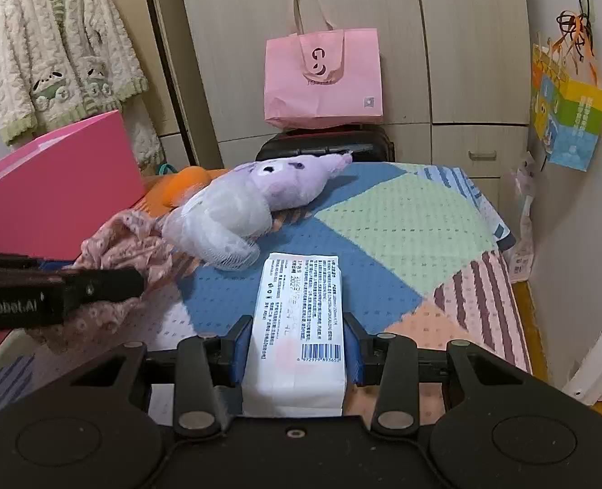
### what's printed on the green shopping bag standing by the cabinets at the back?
that bag is actually pink, not green, and it has a dark round logo on it.

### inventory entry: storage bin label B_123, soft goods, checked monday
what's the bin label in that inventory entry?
the bin label is B_123.

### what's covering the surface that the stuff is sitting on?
a colorful patchwork-patterned cloth

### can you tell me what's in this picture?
a black gripper is around a white packet with printed text on a patchwork cloth, with a plush toy, a pink box and some bags further back.

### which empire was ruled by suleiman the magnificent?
the ottoman empire

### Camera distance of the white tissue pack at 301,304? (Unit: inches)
5.6 in

